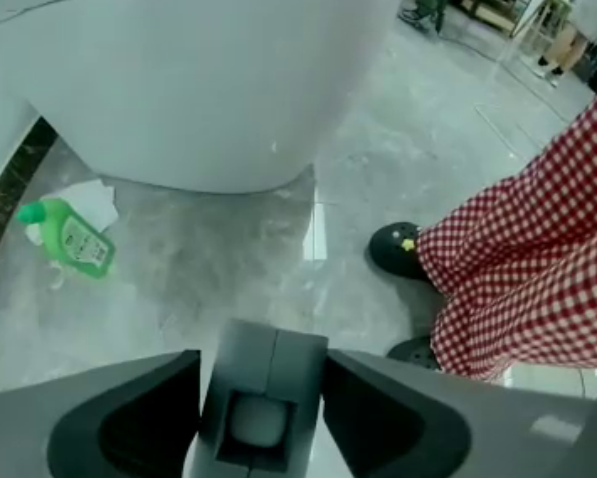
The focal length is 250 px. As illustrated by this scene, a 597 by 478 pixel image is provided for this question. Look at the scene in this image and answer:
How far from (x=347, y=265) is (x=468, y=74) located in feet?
4.342

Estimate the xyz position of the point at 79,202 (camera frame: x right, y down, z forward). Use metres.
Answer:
(-0.496, -0.079, 0.454)

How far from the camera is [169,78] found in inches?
10.84

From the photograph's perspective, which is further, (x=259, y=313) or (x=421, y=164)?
(x=421, y=164)

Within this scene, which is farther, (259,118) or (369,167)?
(369,167)

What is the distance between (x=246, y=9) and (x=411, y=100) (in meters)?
0.842

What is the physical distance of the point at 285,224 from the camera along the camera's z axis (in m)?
0.550

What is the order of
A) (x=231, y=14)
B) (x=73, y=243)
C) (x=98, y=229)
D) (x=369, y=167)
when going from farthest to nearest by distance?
(x=369, y=167) > (x=98, y=229) > (x=73, y=243) > (x=231, y=14)

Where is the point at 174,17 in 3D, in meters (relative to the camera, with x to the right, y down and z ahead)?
(-0.130, -0.243, 0.201)

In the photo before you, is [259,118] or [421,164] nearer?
[259,118]

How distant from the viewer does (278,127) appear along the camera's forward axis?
38.2 centimetres

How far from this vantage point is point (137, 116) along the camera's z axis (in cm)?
33.7

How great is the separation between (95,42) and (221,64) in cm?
17.4

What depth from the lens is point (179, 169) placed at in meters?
0.463

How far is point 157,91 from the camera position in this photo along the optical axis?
294 millimetres

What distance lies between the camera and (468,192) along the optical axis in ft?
2.268

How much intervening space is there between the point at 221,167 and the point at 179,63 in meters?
0.221

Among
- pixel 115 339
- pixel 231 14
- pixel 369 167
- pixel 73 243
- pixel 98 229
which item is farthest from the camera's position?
pixel 369 167

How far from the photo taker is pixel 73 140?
0.392 metres

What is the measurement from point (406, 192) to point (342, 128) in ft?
0.852

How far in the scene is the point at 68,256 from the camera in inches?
12.54

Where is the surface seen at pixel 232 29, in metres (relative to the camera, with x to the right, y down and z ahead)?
(-0.067, -0.232, 0.224)

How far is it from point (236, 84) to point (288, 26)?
10.4 centimetres
